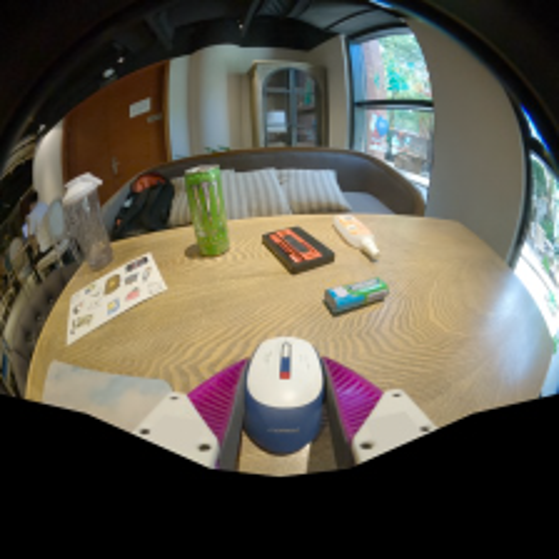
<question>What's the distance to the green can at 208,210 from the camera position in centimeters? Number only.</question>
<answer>31.9</answer>
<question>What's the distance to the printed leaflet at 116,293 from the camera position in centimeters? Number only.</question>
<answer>29.6</answer>
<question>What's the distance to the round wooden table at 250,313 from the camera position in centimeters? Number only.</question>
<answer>26.4</answer>
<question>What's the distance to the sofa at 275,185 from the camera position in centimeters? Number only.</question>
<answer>110.3</answer>
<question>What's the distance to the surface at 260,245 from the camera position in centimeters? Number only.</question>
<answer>39.5</answer>
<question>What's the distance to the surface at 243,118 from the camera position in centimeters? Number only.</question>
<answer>209.2</answer>
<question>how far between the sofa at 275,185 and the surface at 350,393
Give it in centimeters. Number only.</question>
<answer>115.0</answer>
